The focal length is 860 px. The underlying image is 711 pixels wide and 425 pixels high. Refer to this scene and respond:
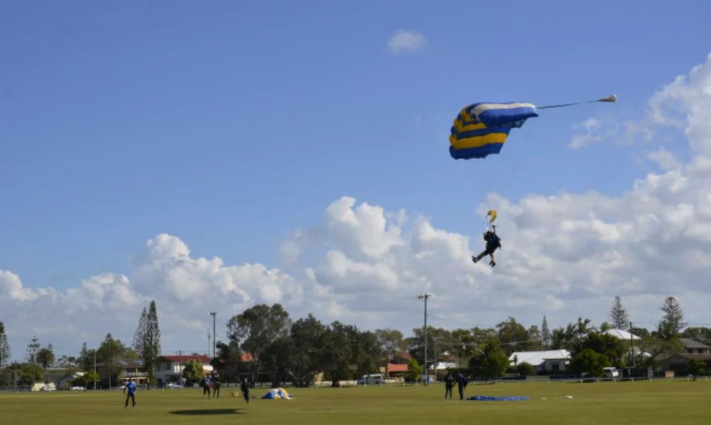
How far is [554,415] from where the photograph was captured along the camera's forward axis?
1337 inches

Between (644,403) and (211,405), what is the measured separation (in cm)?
2357

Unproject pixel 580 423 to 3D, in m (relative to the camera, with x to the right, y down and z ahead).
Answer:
(7.78, 7.33, 29.70)

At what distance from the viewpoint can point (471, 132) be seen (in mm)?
35750

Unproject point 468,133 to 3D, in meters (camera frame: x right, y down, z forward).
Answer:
(4.74, -3.30, 35.88)

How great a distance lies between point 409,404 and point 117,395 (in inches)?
1411

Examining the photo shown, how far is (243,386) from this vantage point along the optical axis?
5072cm

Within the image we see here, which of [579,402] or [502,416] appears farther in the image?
[579,402]

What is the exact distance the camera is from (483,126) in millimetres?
35344

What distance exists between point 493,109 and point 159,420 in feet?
61.7

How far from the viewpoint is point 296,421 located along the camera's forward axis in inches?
1309

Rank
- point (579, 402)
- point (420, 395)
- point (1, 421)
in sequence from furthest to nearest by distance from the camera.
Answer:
point (420, 395)
point (579, 402)
point (1, 421)

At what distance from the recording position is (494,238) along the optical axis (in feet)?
117

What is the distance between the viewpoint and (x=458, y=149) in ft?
120

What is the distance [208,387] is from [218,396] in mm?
1233

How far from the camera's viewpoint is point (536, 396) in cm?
5353

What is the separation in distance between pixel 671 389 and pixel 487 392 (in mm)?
13545

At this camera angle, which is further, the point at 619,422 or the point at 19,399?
the point at 19,399

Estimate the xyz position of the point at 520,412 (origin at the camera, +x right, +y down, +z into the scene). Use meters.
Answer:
(6.96, 8.44, 36.16)

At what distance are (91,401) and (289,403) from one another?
1592cm

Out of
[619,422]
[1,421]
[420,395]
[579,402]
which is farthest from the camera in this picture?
[420,395]

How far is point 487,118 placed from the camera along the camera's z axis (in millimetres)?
35000
